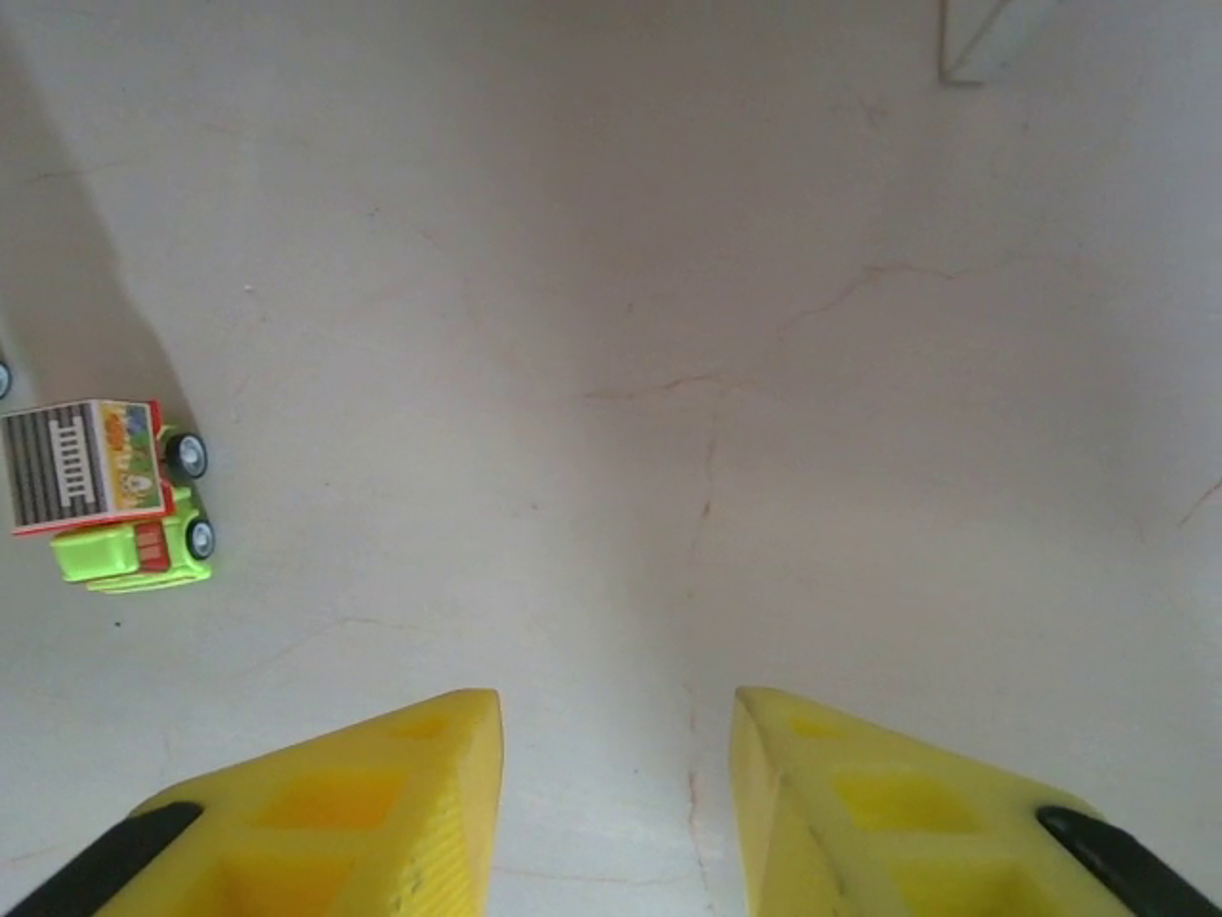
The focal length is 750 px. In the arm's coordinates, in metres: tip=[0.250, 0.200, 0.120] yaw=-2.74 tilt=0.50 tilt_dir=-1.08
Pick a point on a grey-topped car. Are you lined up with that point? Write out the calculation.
Grey-topped car: pixel (105, 493)
Where the gripper would land: (636, 598)
Offset right in the image ≈ -0.123 m
Offset up in the image ≈ 0.028 m
Image right, in the arm's axes = (cos(yaw), sin(yaw)) = (cos(-2.74), sin(-2.74)) = (-0.920, -0.391)
Image up, in the arm's axes = (-sin(yaw), cos(yaw)) = (0.391, -0.920)
Move = offset right × image right + offset up × image up = -0.123 × (-0.920, -0.391) + 0.028 × (0.391, -0.920) = (0.124, 0.022) m
New position = tip + move = (0.250, 0.200) + (0.124, 0.022) = (0.374, 0.222) m
Length of the move = √(0.124² + 0.022²) = 0.126 m
Lined up (within 0.02 m)? 0.126 ≥ 0.02, so no
